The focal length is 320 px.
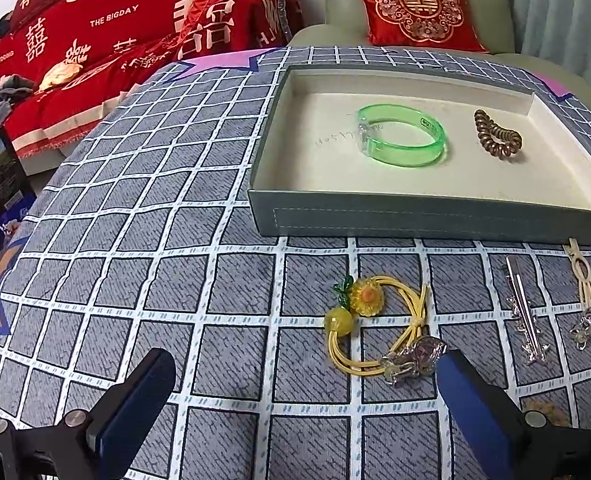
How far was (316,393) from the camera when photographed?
0.13 metres

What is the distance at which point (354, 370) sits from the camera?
0.425 feet

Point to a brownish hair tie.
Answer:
(546,413)

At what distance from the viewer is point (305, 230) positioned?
180 millimetres

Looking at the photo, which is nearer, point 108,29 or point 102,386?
point 102,386

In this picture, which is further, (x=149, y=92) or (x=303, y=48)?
(x=303, y=48)

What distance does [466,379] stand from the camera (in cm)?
7.9

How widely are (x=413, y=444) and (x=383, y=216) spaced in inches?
4.49

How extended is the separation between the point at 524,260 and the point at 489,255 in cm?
2.6

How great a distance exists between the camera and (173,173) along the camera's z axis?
243mm

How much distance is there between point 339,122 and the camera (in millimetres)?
267

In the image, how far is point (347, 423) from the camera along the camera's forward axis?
0.12m

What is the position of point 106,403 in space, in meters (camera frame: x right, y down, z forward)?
(-0.053, 0.044, 0.068)

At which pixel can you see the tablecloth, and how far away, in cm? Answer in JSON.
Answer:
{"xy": [225, 300], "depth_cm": 16.1}

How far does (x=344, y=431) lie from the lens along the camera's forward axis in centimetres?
11.4

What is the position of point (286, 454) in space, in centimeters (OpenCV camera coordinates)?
(-0.5, 8.8, 11.0)

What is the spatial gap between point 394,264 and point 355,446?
9.5 cm

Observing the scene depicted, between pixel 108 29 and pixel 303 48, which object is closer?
pixel 303 48

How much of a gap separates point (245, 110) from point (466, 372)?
0.998ft
